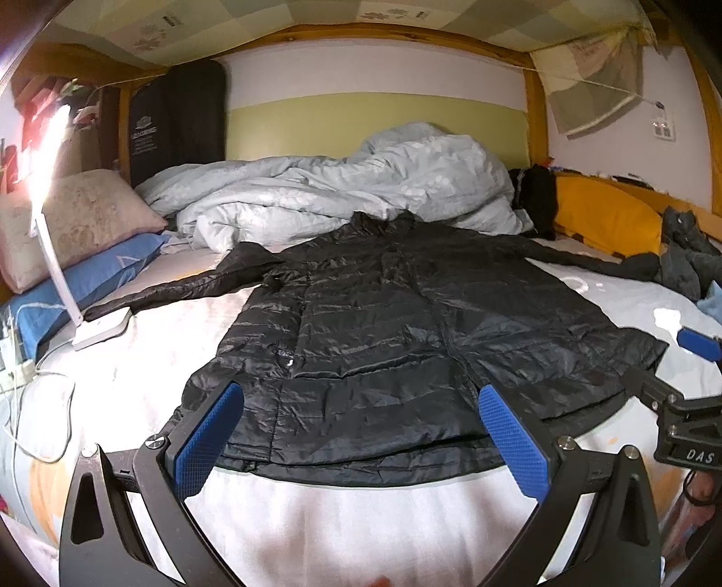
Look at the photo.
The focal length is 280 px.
(1) Let me check the distance from the point at (457,346) to the long black quilted puffer coat at (406,325). Use mm.
Solution: Approx. 65 millimetres.
(2) What is the distance between the camera and the crumpled pale-blue duvet at (361,190) (mm)?
Solution: Approx. 813 millimetres.
(3) How far is the point at (457,346) from where the picture was taken (mm)?
Solution: Approx. 287 millimetres.
(4) Length of the straight line joining the crumpled pale-blue duvet at (361,190) and the point at (552,165) (mm)?
Solution: Approx. 1019 millimetres.
(5) Does the gap between the lens and the long black quilted puffer coat at (406,325) exceed 490 millimetres?
Solution: No.
(6) Which has the lower depth value, the point at (253,422) or the point at (581,235)?
Solution: The point at (253,422).
(7) Tell me the distance between the point at (253,422) and the point at (288,216). Use mm.
Solution: Approx. 621 millimetres.
(8) Estimate the camera's range to the point at (288,216). Use mm.
Solution: Approx. 721 millimetres.
